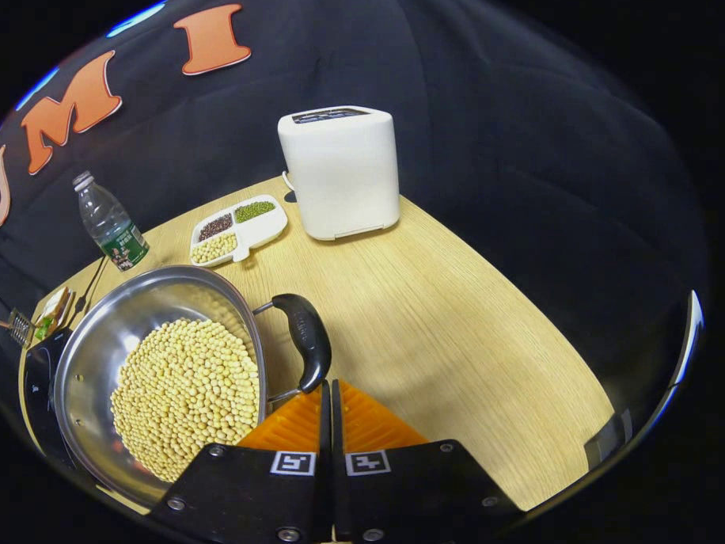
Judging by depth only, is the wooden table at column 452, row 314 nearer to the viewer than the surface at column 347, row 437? No
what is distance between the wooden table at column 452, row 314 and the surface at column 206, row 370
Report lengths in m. Approx. 0.226 meters
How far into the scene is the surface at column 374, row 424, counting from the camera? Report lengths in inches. Approx. 3.7 inches
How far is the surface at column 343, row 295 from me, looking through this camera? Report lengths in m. Approx. 0.243 meters
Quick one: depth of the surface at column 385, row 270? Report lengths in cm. Approx. 26.2 centimeters
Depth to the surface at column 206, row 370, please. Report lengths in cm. Approx. 17.7 centimeters
